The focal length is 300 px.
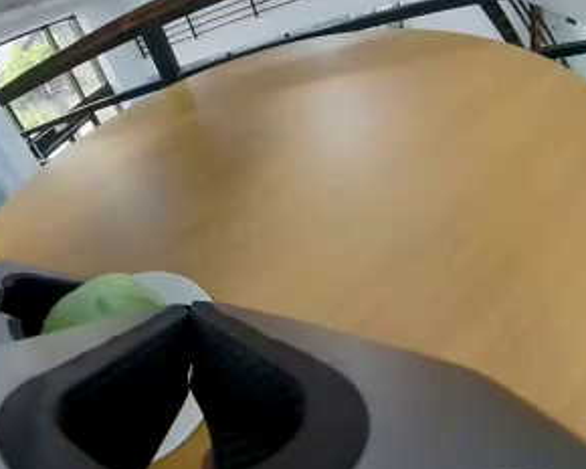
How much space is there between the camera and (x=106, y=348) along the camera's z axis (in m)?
0.070

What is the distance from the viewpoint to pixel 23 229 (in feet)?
1.206

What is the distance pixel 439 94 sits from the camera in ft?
1.152

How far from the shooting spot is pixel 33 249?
1.064 ft

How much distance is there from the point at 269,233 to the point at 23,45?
19.079ft

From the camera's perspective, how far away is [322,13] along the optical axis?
15.261 feet

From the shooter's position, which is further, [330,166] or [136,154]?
[136,154]

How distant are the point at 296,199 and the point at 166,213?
144 mm

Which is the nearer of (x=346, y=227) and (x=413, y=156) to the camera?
(x=346, y=227)

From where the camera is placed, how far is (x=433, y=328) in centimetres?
19.1

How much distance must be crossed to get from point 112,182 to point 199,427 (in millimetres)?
370

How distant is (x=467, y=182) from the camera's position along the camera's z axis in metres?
0.255

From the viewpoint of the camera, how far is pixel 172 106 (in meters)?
0.565

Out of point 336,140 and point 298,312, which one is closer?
point 298,312

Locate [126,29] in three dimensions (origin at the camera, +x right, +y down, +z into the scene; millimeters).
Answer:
(-443, -565, 625)

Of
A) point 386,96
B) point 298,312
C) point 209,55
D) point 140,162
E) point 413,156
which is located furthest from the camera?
point 209,55

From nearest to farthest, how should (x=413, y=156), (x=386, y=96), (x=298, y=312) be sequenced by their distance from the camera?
(x=298, y=312), (x=413, y=156), (x=386, y=96)

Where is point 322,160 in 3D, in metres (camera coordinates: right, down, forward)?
(0.032, -0.075, 0.321)

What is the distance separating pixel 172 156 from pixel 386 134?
0.950 feet

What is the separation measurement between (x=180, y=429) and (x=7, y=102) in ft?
4.474

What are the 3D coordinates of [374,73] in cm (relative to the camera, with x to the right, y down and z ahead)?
(13.6, -23.3, 43.1)

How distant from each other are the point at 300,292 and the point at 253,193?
0.413ft

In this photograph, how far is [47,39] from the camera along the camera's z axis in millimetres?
3387
